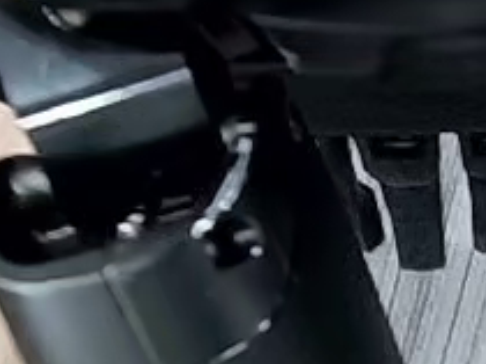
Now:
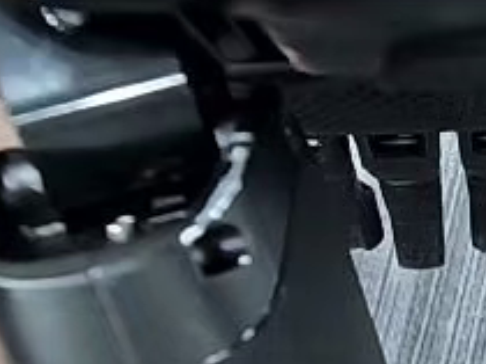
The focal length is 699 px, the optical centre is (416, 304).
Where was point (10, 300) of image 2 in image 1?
on the gripper
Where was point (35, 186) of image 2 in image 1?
on the gripper
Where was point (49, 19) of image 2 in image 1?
on the gripper
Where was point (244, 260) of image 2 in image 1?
moved
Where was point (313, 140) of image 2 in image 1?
on the gripper
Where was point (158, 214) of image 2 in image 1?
on the gripper
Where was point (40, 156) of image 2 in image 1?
on the gripper
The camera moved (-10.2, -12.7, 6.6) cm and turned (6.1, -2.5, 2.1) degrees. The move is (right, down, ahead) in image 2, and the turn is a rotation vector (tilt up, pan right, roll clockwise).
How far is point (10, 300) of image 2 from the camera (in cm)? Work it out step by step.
Match in image 1: it moves with the camera, so can't triangulate
Depth by eye ≈ 5.8 cm
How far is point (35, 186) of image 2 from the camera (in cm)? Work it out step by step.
Match in image 1: it moves with the camera, so can't triangulate
Depth by eye ≈ 6.1 cm
